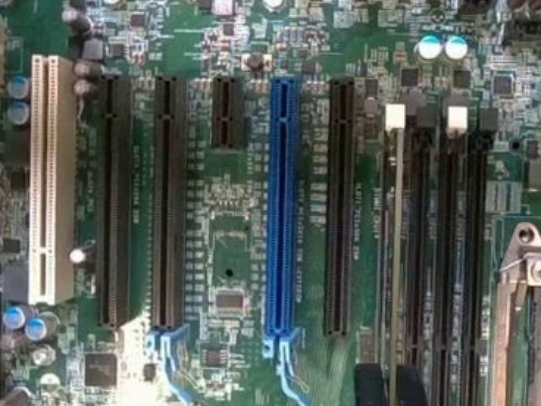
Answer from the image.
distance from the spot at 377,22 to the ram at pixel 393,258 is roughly three inches
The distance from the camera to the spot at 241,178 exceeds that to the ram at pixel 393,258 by one inch.
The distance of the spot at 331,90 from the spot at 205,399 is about five inches.
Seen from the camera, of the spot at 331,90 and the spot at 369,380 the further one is the spot at 331,90.
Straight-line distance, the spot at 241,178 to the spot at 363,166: two inches.
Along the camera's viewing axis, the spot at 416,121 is eight inches out.
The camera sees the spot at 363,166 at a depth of eight inches.
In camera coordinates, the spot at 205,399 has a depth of nine inches.
